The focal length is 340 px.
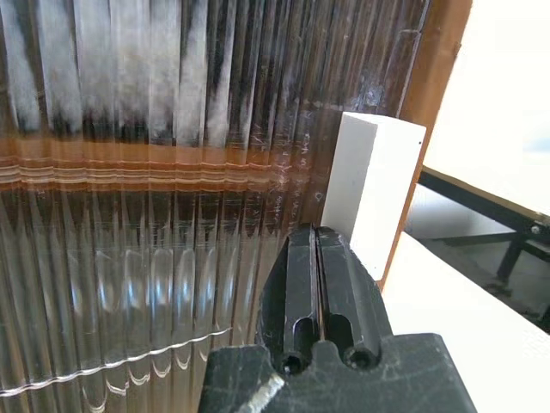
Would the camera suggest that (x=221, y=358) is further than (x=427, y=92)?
No

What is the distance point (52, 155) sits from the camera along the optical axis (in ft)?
0.307

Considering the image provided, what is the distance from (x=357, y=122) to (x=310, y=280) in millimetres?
50

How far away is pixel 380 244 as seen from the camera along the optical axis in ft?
0.352

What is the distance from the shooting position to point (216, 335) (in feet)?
0.490

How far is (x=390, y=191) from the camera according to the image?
0.101 metres

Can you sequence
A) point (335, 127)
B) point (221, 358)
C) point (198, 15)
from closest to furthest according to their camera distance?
point (221, 358), point (198, 15), point (335, 127)

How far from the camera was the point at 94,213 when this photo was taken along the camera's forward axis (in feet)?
0.354

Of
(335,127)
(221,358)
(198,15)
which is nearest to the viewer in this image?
(221,358)

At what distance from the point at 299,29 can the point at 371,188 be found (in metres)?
0.053

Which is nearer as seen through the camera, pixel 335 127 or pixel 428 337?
pixel 428 337

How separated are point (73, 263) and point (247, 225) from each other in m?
0.061

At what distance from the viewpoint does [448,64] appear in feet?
0.388

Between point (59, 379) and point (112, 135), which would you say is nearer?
point (112, 135)

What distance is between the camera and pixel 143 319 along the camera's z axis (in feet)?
0.435

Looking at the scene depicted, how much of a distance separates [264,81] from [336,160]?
0.034 m

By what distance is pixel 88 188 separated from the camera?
4.05 inches

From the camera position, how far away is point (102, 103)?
0.298 ft

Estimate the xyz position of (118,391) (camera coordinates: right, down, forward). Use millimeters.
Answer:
(-66, 80, 144)

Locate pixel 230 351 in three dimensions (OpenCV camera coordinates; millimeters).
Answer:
(-7, 27, 62)

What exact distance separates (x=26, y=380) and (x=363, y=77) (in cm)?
16.8

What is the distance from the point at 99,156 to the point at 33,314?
0.064 m

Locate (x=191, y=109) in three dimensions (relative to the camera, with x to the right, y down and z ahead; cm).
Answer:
(-2.4, -2.9, 10.0)
